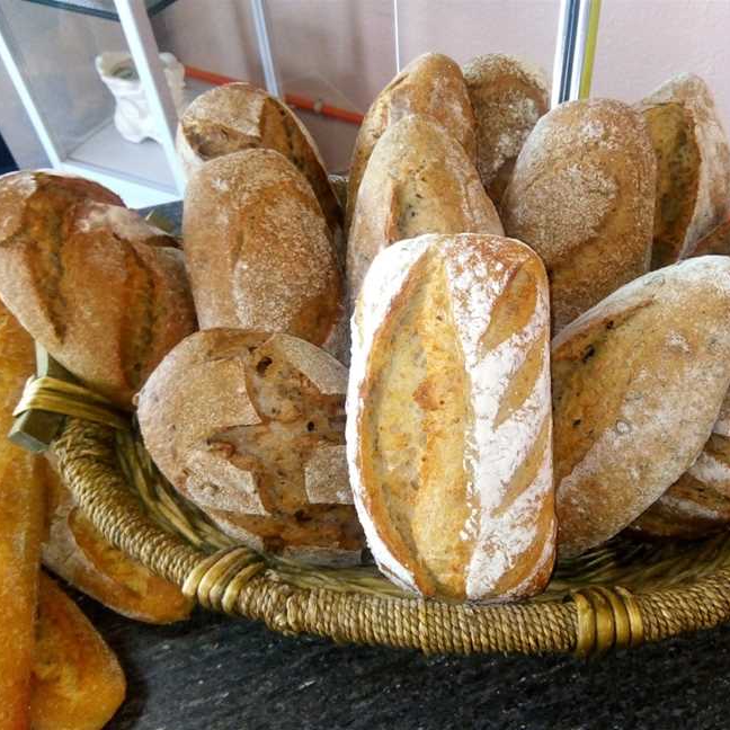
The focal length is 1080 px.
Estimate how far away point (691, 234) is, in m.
0.832
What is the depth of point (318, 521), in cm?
69.0
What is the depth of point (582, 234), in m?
0.767
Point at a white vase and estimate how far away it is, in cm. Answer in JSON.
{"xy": [135, 95], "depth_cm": 143.5}
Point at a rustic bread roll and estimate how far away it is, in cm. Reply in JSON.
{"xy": [454, 416], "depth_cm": 60.9}
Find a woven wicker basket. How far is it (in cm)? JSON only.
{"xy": [401, 619], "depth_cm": 62.1}
